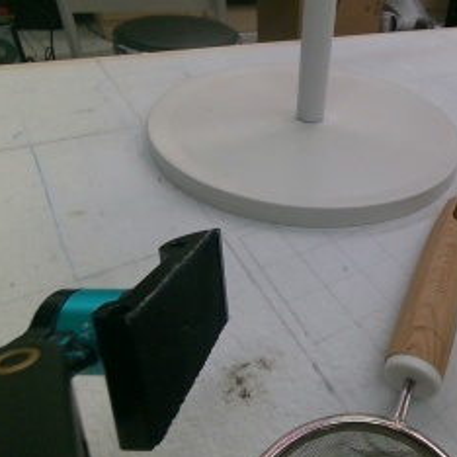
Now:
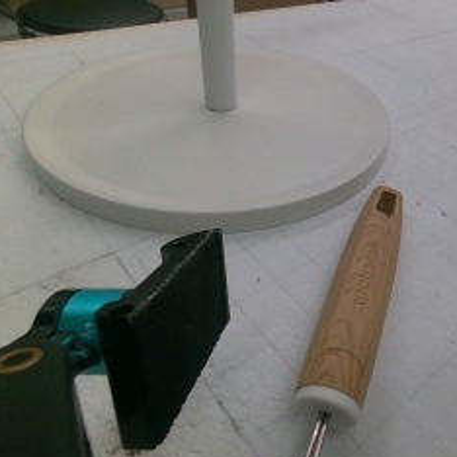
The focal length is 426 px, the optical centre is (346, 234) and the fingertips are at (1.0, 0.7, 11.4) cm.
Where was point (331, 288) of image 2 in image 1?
[409, 281]
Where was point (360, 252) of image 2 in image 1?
[440, 251]
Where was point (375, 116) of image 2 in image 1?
[449, 135]
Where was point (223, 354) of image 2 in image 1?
[317, 327]
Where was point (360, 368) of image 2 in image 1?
[442, 345]
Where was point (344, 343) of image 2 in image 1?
[429, 323]
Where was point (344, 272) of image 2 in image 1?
[426, 266]
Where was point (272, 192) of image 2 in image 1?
[357, 194]
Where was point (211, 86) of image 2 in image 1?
[304, 100]
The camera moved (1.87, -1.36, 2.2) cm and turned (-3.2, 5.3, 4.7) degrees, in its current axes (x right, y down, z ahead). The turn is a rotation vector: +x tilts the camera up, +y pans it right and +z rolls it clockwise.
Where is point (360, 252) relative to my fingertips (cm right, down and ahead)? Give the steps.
Match in image 1: (440, 251)
Lens distortion: small
Corrected for the turn = (440, 251) rotated by (3.2, -5.3, -4.7) degrees = (399, 221)
Shift in x = 399 - 360 = 39 px
Pixels from centre = 399 - 346 = 53 px
Depth = (focal length × move right - pixels from centre × move ahead) / shift = (426 × 1.87 - 53 × 2.2) / 39 = (796.62 - 116.6) / 39 = 680.02 / 39 = 17.4 cm
Right of the camera = (x - centre x) × depth / focal length = (360 - 346) × 17.4 / 426 = 0.6 cm
Down from the camera = (y - centre y) × depth / focal length = (252 - 234) × 17.4 / 426 = 0.7 cm
From the fingertips = (right, down, depth) - fingertips = (0.6, 0.7, 17.4) - (1.0, 0.7, 11.4) = (-0.4, 0.0, 6.0) cm
Between the fingers? no
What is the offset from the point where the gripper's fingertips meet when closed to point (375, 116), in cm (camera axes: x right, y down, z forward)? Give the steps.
Match in image 1: (449, 135)
Lens distortion: small
Corrected for the turn = (449, 135) rotated by (3.2, -5.3, -4.7) degrees = (400, 105)
Shift in x = 400 - 375 = 25 px
Pixels from centre = 400 - 346 = 54 px
Depth = (focal length × move right - pixels from centre × move ahead) / shift = (426 × 1.87 - 54 × 2.2) / 25 = (796.62 - 118.8) / 25 = 677.82 / 25 = 27.1 cm
Right of the camera = (x - centre x) × depth / focal length = (375 - 346) × 27.1 / 426 = 1.8 cm
Down from the camera = (y - centre y) × depth / focal length = (116 - 234) × 27.1 / 426 = -7.5 cm
From the fingertips = (right, down, depth) - fingertips = (1.8, -7.5, 27.1) - (1.0, 0.7, 11.4) = (0.8, -8.2, 15.7) cm
Between the fingers? no
